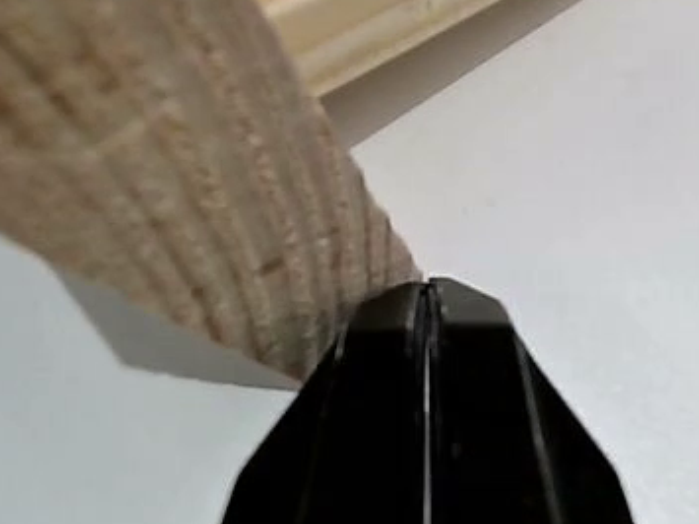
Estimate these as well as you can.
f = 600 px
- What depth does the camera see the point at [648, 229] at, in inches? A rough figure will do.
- It's 4 in away.
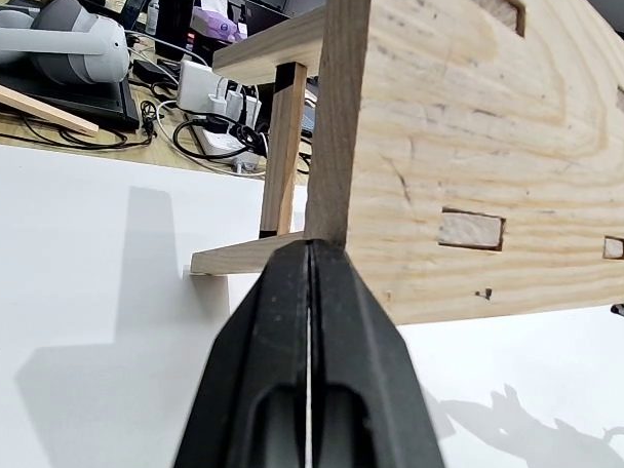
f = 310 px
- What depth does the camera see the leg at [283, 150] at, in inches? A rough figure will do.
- It's 7 in away.
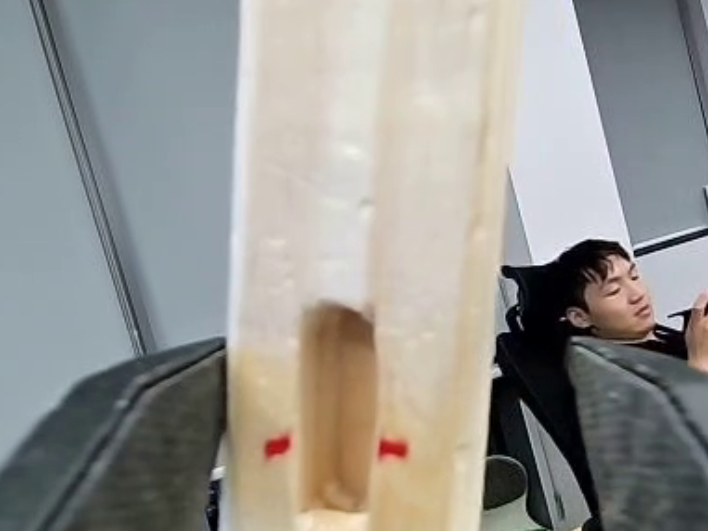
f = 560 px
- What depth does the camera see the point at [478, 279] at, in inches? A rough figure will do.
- It's 3 in away.
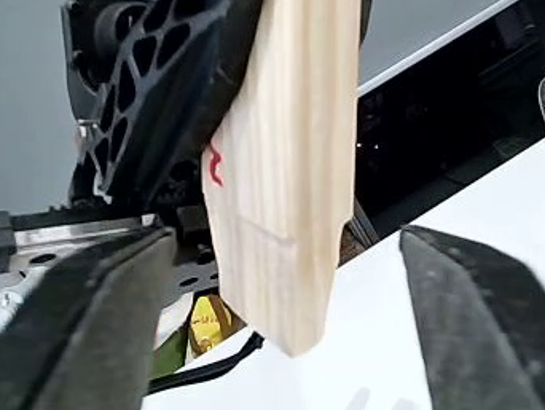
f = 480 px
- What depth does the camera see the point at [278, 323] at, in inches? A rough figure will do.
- It's 4 in away.
